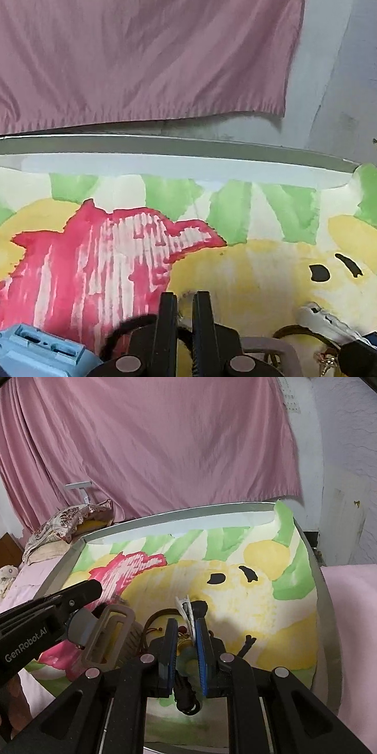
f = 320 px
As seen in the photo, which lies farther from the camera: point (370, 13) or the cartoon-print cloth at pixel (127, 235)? point (370, 13)
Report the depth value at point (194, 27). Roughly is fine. approximately 37 inches
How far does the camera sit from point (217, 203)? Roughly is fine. approximately 9 inches
